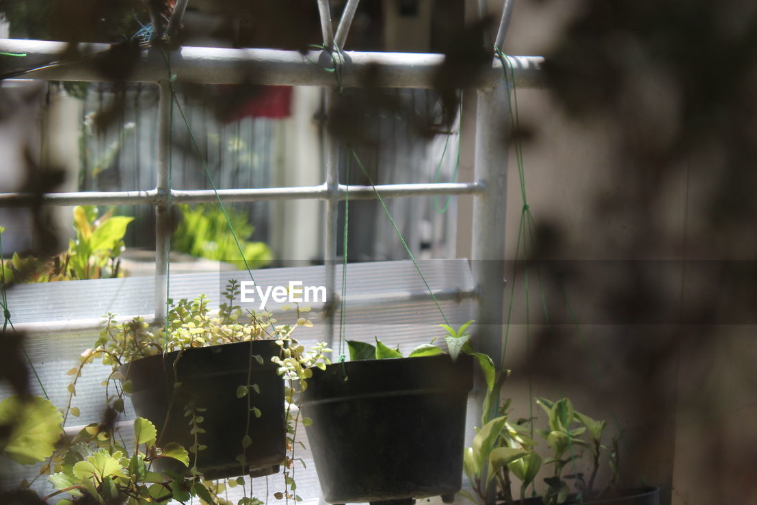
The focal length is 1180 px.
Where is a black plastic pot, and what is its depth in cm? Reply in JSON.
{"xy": [388, 428], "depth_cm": 118.9}
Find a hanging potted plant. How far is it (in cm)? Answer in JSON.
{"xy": [209, 382], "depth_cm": 112.7}
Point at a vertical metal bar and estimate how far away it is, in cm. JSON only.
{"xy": [491, 217], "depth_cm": 132.9}
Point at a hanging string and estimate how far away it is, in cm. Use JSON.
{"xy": [399, 234], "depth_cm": 124.7}
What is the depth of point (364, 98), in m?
0.672
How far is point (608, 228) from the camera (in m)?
0.710
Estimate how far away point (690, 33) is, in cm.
69.0
